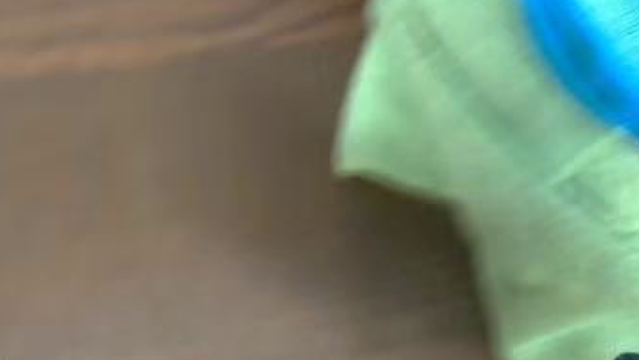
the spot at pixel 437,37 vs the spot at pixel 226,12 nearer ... The spot at pixel 437,37
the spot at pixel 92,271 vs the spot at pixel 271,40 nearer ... The spot at pixel 92,271
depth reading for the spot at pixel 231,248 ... 29 centimeters
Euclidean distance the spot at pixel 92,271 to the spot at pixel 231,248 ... 6 centimeters
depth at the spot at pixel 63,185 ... 29 centimeters
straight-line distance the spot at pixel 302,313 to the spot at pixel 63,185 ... 13 centimeters
